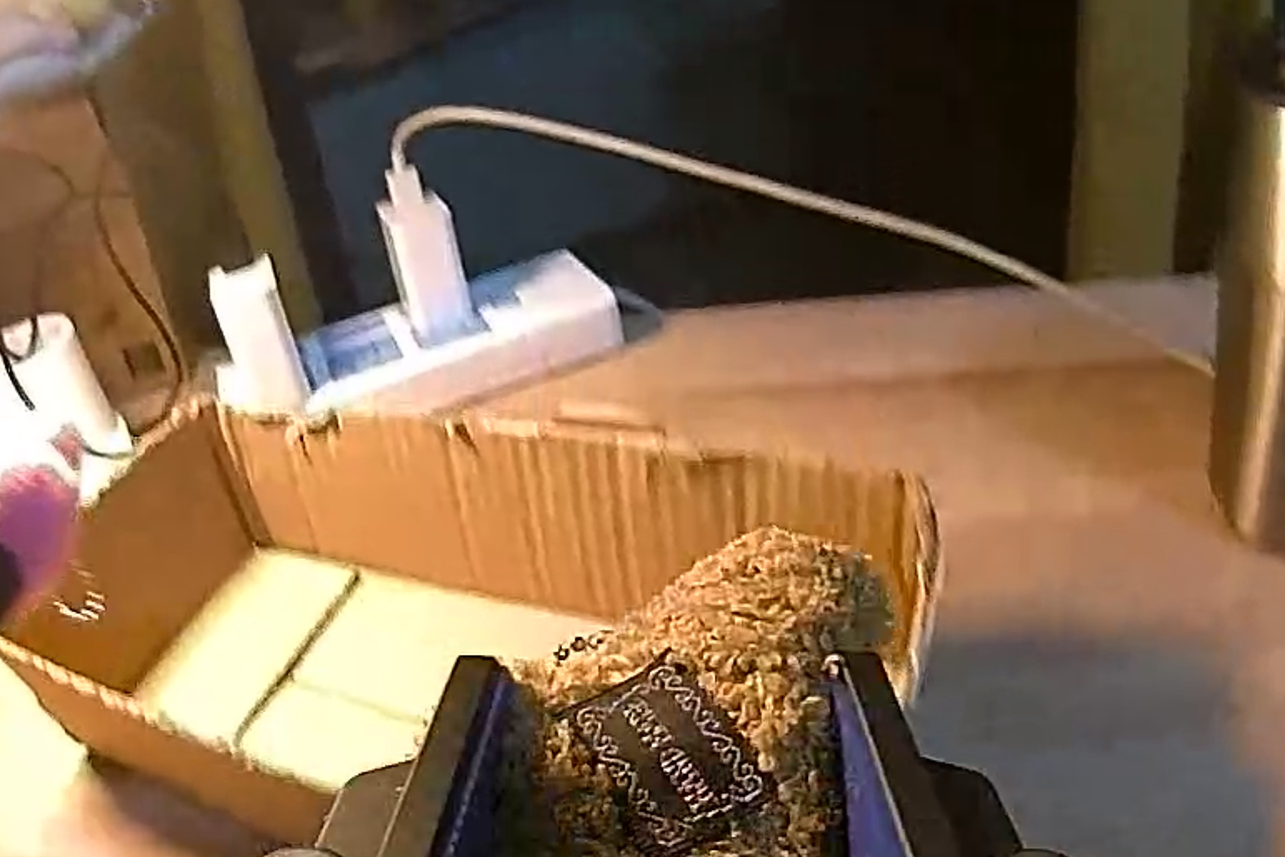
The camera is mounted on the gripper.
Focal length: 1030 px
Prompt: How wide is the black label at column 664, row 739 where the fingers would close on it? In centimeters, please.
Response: 1.4 cm

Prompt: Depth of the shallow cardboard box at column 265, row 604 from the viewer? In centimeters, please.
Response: 34.8 cm

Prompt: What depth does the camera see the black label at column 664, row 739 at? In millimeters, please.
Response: 112 mm

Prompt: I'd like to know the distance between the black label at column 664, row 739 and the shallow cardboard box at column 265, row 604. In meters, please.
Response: 0.279 m

